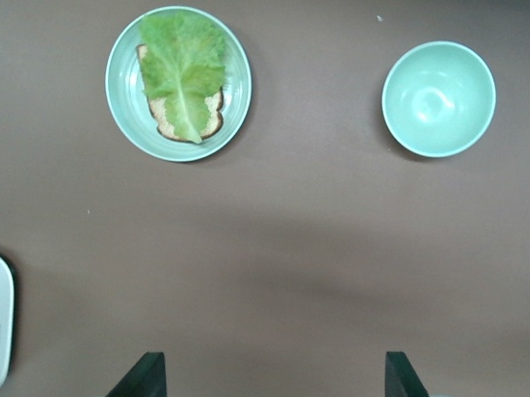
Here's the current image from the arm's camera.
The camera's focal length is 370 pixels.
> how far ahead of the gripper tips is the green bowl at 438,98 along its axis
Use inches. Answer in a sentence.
It's 13 inches.
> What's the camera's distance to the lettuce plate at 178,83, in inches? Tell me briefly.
About 19 inches.
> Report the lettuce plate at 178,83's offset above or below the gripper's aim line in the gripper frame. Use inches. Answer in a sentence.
Shift 8 inches up.
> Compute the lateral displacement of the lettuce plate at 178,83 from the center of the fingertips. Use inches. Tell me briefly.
Approximately 6 inches to the left.
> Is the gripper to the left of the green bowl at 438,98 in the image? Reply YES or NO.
YES
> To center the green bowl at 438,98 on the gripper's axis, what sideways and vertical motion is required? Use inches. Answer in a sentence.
The gripper should go 7 inches to the right and 7 inches up.
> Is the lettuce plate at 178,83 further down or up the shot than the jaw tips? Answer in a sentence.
In the shot, the lettuce plate at 178,83 appears further up.
